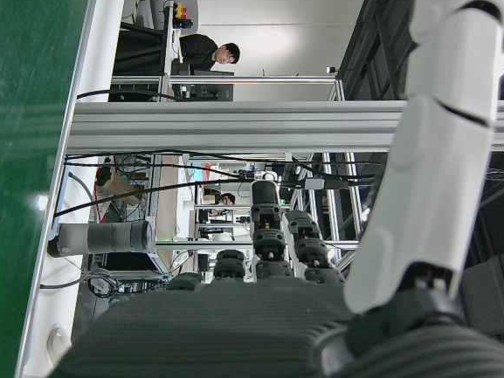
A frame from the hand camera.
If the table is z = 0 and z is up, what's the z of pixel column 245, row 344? 137 millimeters
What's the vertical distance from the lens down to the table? 134 millimeters
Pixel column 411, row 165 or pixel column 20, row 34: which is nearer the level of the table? pixel column 20, row 34
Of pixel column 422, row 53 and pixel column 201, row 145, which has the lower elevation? pixel column 201, row 145
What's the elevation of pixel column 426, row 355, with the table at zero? 165 millimeters
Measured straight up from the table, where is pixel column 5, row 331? 0 millimeters
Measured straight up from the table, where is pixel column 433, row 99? 171 millimeters
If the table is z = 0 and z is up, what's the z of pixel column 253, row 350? 139 millimeters
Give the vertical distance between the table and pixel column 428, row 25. 173 millimeters
